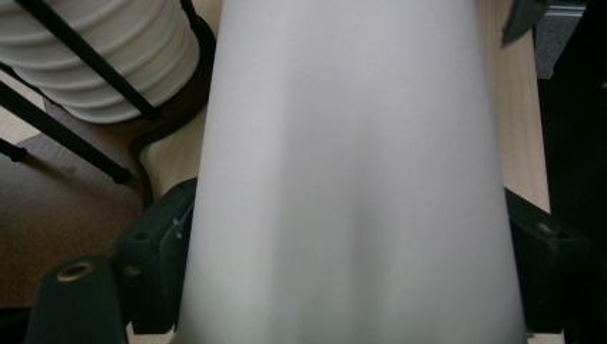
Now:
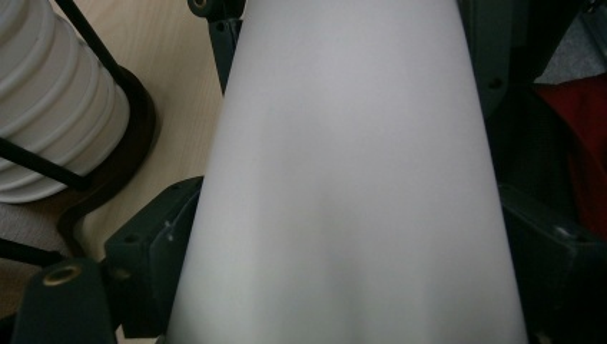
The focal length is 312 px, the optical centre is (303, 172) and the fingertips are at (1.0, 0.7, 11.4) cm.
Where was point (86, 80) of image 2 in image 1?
[170, 17]
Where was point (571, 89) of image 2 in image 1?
out of view
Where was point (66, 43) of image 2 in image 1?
out of view
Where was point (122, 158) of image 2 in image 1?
[189, 96]
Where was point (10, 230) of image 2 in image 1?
[89, 146]
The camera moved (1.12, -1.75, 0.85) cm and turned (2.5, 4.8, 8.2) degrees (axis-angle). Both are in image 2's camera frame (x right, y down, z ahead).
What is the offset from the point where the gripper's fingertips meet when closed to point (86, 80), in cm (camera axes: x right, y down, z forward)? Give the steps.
In image 1: (170, 17)
Lens distortion: small
With the camera's turn undone = (170, 17) rotated by (-2.5, -4.8, -8.2) degrees = (120, 50)
Shift in x = 120 − 86 = 34 px
Pixels from centre = 120 − 303 = -183 px
Depth = (focal length × move right − pixels from centre × move ahead) ÷ shift = (312 × 1.12 − (-183) × 0.85) ÷ 34 = (349.44 − (-155.55)) ÷ 34 = 504.99 ÷ 34 = 14.9 cm
Right of the camera = (x − centre x) × depth ÷ focal length = (86 − 303) × 14.9 ÷ 312 = -10.4 cm
Down from the camera = (y − centre y) × depth ÷ focal length = (80 − 172) × 14.9 ÷ 312 = -4.4 cm
From the fingertips = (right, down, depth) − fingertips = (-10.4, -4.4, 14.9) − (1.0, 0.7, 11.4) = (-11.4, -5.1, 3.5) cm
Would the fingertips close on that exact spot? no
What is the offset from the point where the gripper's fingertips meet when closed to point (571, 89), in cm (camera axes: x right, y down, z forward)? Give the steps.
In image 1: out of view, so can't triangulate
Estimated depth ≈ 24.7 cm
Right of the camera ≈ 21.5 cm
Down from the camera ≈ -6.6 cm
From the fingertips = (right, down, depth) − fingertips = (21.5, -6.6, 24.7) − (1.0, 0.7, 11.4) = (20.5, -7.3, 13.3) cm
Would the fingertips close on that exact spot? no
